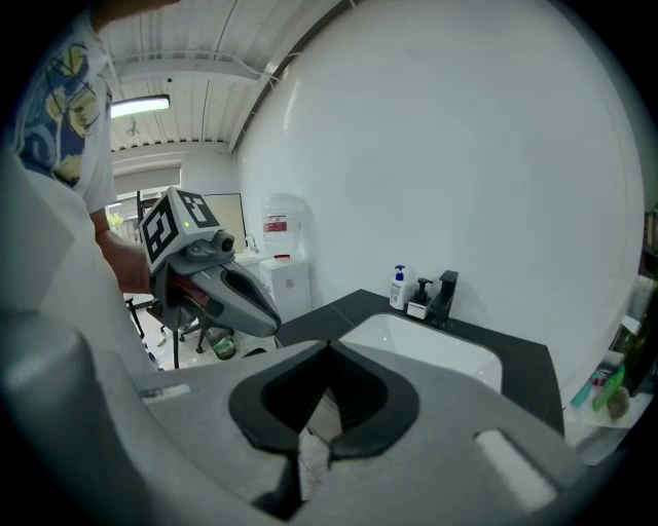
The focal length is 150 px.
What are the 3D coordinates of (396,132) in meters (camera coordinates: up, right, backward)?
(0.510, 0.258, -0.467)

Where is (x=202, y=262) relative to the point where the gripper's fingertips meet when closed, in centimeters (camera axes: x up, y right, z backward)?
(5.4, -13.2, -3.4)

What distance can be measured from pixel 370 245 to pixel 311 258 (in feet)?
1.622

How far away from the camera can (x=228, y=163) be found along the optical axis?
2.397 m

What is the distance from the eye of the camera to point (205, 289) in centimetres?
12.4

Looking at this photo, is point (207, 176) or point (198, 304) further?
point (207, 176)

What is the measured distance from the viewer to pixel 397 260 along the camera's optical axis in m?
0.597

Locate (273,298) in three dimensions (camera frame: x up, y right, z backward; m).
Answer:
(-0.225, -0.356, -0.944)

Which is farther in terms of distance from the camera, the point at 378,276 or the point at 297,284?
the point at 297,284

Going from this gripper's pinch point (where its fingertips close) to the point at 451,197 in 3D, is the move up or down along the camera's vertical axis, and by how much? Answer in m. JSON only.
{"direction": "up", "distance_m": 0.264}

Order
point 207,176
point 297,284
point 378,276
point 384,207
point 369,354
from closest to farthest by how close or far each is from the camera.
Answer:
point 369,354 → point 384,207 → point 378,276 → point 297,284 → point 207,176

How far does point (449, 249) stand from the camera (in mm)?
439

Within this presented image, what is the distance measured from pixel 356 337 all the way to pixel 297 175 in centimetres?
106.7

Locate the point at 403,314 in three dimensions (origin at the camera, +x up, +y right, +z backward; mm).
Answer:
(-191, 272, -526)

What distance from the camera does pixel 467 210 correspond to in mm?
374

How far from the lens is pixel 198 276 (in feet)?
0.416

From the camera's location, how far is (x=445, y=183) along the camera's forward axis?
0.402 meters

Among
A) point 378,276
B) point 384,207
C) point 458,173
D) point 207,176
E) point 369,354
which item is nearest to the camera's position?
point 369,354

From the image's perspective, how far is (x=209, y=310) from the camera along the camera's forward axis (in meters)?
0.132

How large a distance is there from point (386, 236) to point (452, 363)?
0.515 m

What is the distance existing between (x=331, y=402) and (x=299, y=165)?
1.221 meters

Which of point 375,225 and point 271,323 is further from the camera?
point 375,225

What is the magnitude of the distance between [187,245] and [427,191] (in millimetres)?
625

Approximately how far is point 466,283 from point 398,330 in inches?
11.25

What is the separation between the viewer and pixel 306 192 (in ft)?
3.147

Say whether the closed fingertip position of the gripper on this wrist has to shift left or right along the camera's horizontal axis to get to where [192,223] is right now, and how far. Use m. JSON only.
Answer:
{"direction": "left", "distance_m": 0.130}

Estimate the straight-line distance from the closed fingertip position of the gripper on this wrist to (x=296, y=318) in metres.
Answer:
0.477
